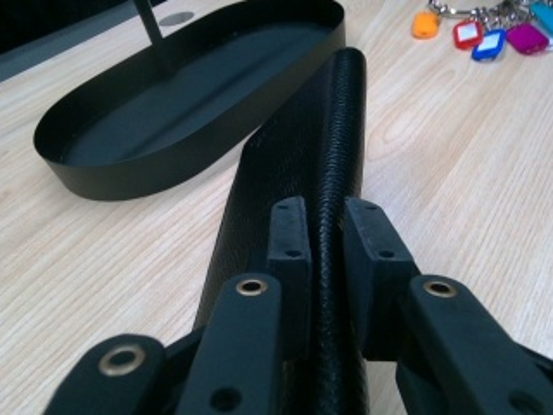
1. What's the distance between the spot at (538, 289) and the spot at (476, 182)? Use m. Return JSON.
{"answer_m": 0.070}
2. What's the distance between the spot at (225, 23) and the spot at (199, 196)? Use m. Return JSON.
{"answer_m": 0.251}
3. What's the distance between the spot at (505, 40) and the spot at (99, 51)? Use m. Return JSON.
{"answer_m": 0.448}
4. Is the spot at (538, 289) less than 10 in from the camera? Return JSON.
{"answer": true}
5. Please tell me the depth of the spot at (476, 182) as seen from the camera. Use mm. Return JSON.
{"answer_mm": 208}
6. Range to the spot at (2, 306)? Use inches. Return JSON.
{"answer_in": 8.2}
